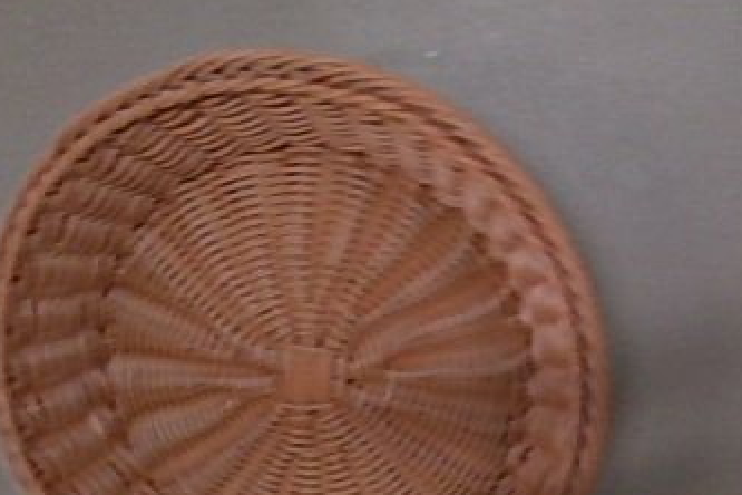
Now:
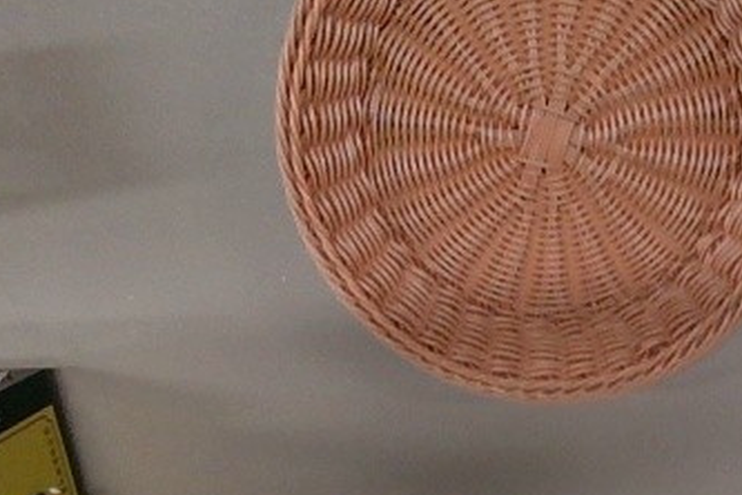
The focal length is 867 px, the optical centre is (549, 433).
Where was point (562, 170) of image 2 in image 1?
[333, 407]
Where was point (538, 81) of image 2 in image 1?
[281, 320]
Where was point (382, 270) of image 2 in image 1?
out of view
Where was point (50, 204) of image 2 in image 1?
out of view
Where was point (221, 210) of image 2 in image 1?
out of view
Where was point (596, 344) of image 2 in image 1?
out of view
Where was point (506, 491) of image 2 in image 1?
out of view
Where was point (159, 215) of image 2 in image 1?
out of view
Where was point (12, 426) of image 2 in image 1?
out of view
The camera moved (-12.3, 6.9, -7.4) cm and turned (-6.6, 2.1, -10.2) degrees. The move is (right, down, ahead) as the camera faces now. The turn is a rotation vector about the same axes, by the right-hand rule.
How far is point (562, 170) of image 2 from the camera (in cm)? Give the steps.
Same point in image 1: (333, 407)
Lens distortion: small
Corrected for the turn = (333, 407) rotated by (6.6, -2.1, 10.2) degrees = (313, 264)
Shift in x = 313 - 562 = -249 px
Pixels from centre = 313 - 549 = -236 px
Depth = (focal length · move right - pixels from centre · move ahead) / shift = (867 · (-12.3) - (-236) · (-7.4)) / (-249) = (-10664.1 - 1746.4) / (-249) = -12410.5 / (-249) = 49.8 cm
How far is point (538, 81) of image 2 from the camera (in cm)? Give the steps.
Same point in image 1: (281, 320)
Lens distortion: small
Corrected for the turn = (281, 320) rotated by (6.6, -2.1, 10.2) degrees = (273, 164)
Shift in x = 273 - 538 = -265 px
Pixels from centre = 273 - 549 = -276 px
Depth = (focal length · move right - pixels from centre · move ahead) / shift = (867 · (-12.3) - (-276) · (-7.4)) / (-265) = (-10664.1 - 2042.4) / (-265) = -12706.5 / (-265) = 47.9 cm
